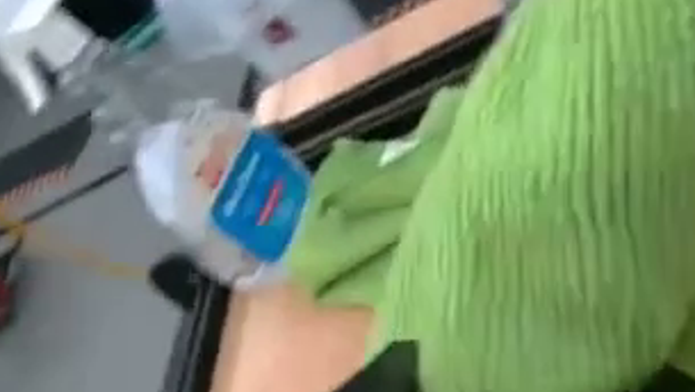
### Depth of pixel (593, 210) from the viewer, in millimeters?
About 76 millimeters.

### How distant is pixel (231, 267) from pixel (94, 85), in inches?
About 6.7 inches.

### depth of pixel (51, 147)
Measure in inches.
About 173.9 inches.

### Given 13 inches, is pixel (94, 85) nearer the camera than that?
No.

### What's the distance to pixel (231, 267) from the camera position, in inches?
About 24.0 inches.

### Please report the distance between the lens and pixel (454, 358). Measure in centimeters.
About 8.2 centimeters.

